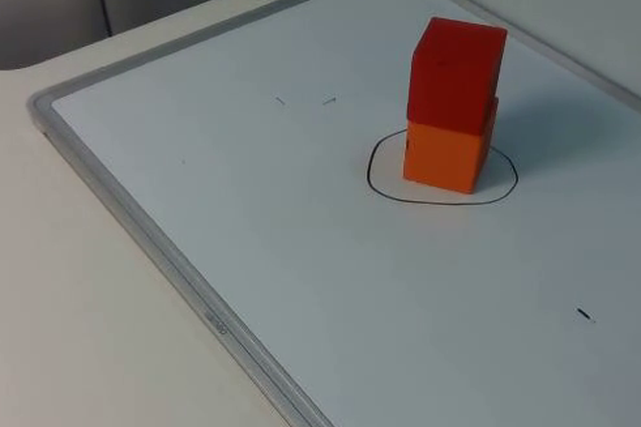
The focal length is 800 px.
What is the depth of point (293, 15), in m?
0.73
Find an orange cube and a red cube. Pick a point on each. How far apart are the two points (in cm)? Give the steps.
Orange cube: pixel (449, 156), depth ≈ 54.5 cm
Red cube: pixel (456, 69), depth ≈ 49.9 cm
Difference in the image plane ≈ 4.5 cm
Depth difference = 54.5 − 49.9 = 4.6 cm
Total distance = √(difference in the image plane² + depth difference²) = √(4.5² + 4.6²) = 6.4 cm
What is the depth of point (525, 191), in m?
0.57
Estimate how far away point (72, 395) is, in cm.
46.9
